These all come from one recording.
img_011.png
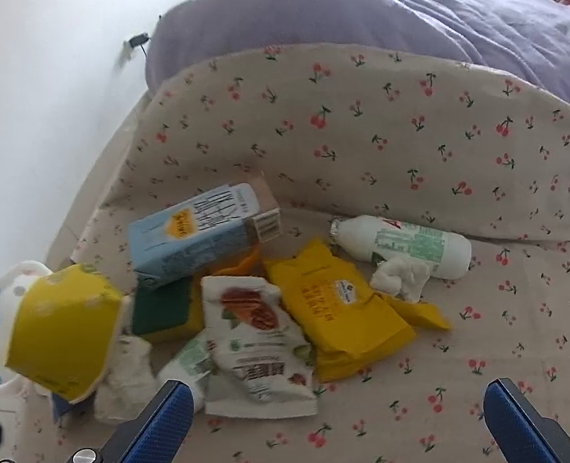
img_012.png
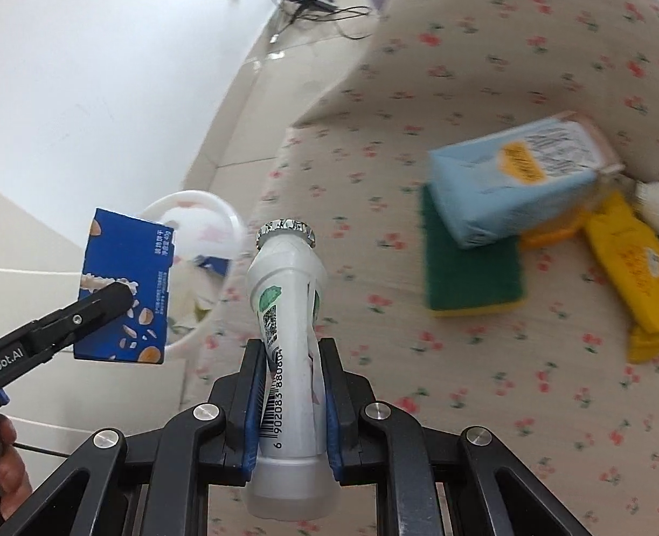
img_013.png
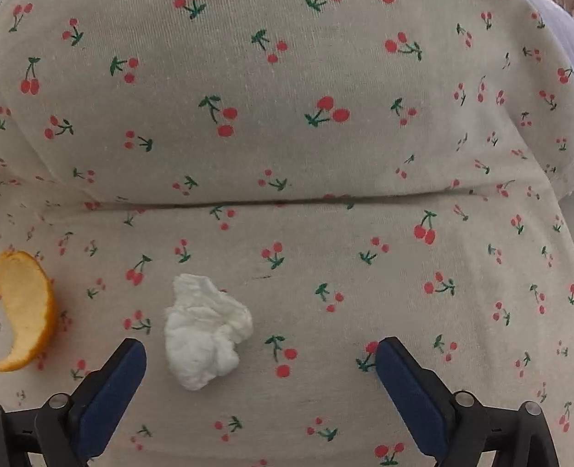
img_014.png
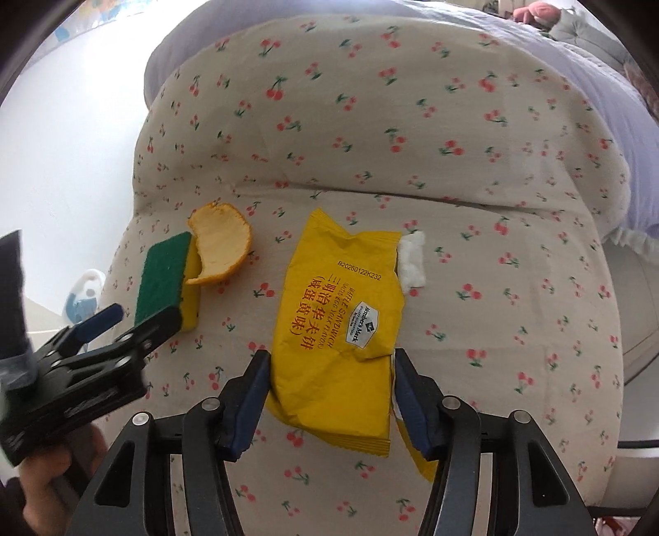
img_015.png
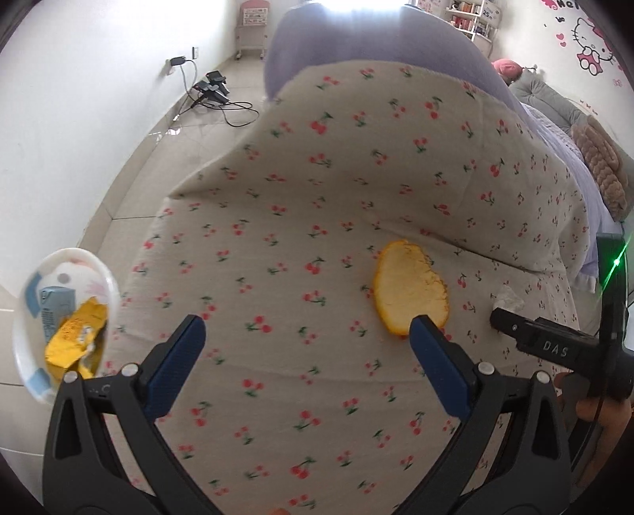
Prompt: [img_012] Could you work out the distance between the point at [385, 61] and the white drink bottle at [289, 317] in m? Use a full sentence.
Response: The point at [385, 61] and the white drink bottle at [289, 317] are 0.208 m apart.

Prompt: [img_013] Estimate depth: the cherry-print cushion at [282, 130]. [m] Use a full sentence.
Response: The distance from the camera to the cherry-print cushion at [282, 130] is 0.108 m.

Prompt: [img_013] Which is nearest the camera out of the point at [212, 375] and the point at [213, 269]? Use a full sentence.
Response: Between the point at [213, 269] and the point at [212, 375], the nearer to the camera turns out to be the point at [212, 375].

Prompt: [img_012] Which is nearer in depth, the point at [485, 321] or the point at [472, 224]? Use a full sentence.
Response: Comparing how far the point at [485, 321] and the point at [472, 224] are from the camera, the nearer is the point at [472, 224].

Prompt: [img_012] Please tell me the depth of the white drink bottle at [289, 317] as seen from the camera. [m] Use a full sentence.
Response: The z-distance from the camera to the white drink bottle at [289, 317] is 0.105 m.

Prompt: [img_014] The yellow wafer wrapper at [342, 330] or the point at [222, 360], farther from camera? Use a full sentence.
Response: Given the yellow wafer wrapper at [342, 330] and the point at [222, 360], the farther one from the lens is the point at [222, 360].

